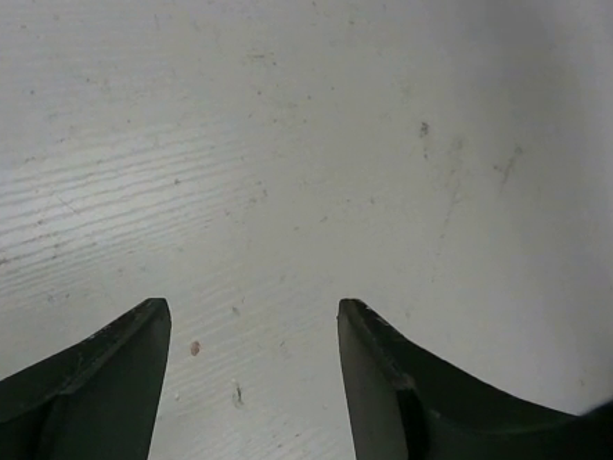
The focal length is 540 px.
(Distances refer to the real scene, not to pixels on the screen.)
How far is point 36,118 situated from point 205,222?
0.077 meters

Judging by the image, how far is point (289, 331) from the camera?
0.244 m

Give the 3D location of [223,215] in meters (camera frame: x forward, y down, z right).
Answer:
(0.237, -0.006, -0.037)

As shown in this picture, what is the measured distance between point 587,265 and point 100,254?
363 millimetres

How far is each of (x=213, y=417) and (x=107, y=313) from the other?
2.37 inches

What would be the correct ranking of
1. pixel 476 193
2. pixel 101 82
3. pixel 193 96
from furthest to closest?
pixel 476 193 → pixel 193 96 → pixel 101 82

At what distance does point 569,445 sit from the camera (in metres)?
0.042

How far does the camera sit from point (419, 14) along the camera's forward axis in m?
0.362

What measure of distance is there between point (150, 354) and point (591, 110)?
0.474 m

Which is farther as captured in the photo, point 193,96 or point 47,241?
point 193,96

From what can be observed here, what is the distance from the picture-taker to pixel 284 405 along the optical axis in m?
0.234

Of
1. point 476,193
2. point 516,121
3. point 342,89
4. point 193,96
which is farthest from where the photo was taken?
point 516,121

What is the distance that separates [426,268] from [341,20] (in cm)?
14.9

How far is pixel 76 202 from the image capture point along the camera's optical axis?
0.653ft

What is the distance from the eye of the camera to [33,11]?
20.6cm

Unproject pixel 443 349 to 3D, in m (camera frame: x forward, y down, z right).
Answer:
(0.301, 0.066, 0.075)

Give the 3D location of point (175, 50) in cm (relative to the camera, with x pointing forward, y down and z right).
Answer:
(24.2, -8.0, -5.9)

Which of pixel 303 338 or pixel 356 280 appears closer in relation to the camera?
pixel 303 338

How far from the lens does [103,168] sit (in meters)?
0.209

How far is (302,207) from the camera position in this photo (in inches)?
10.44

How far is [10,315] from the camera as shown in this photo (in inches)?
6.95

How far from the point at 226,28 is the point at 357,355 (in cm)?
19.5

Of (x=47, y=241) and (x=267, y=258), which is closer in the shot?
(x=47, y=241)
